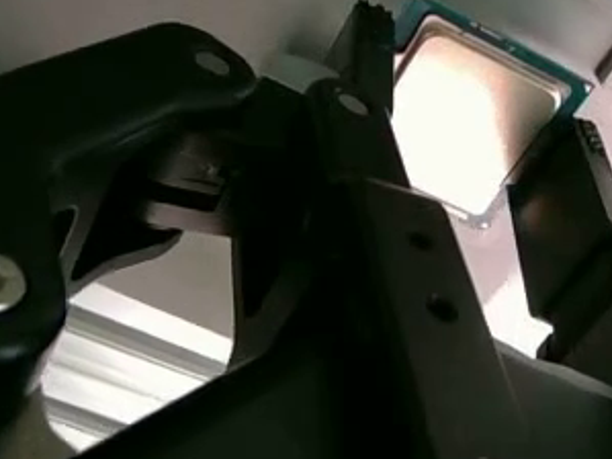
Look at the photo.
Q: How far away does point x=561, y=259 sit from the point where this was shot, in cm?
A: 13.1
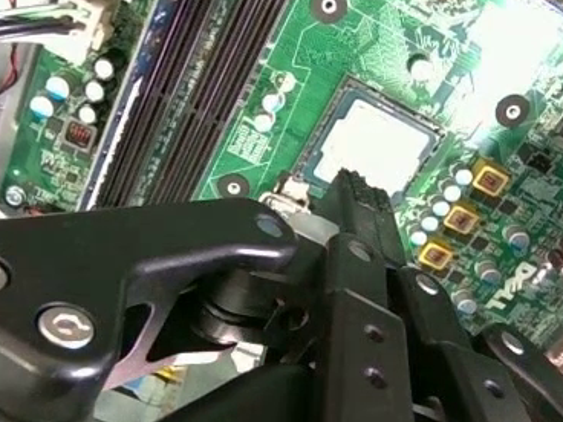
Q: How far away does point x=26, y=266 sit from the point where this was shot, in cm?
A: 7.8
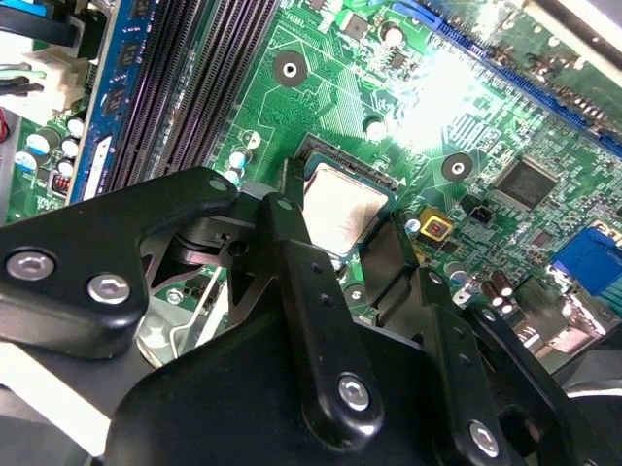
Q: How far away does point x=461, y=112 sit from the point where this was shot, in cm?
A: 14.1
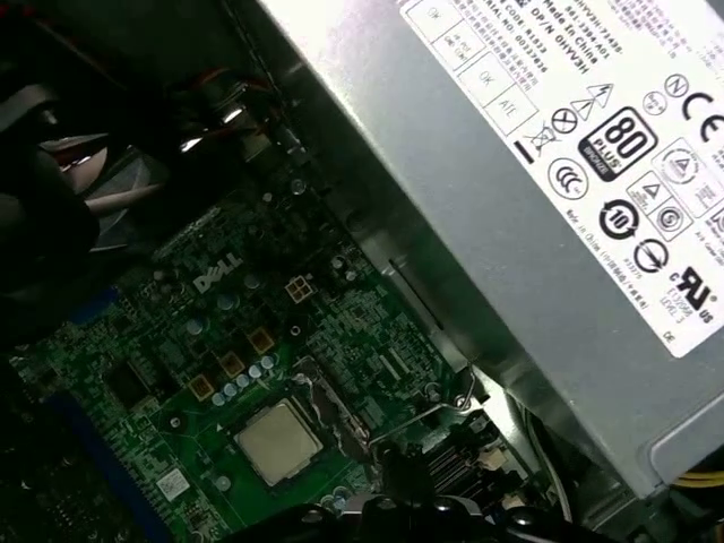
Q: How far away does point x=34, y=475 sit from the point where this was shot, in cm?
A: 17.7
